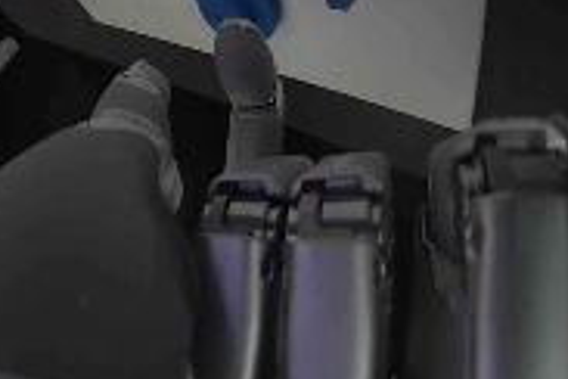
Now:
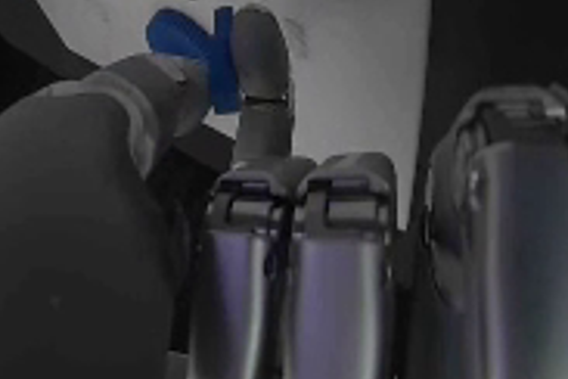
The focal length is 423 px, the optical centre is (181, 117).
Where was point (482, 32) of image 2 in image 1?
out of view
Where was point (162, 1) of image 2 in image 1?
out of view
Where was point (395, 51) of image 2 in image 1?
out of view
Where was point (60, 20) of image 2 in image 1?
out of view
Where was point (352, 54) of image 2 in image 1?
out of view
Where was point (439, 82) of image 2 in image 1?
out of view
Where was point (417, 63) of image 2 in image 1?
out of view
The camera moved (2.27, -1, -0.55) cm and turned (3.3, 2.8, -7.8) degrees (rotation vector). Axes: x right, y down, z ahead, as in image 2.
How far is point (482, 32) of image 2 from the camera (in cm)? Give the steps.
Same point in image 1: out of view, so can't triangulate
Depth ≈ 12.1 cm
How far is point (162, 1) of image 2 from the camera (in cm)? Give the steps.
Same point in image 1: out of view, so can't triangulate
Depth ≈ 24.0 cm
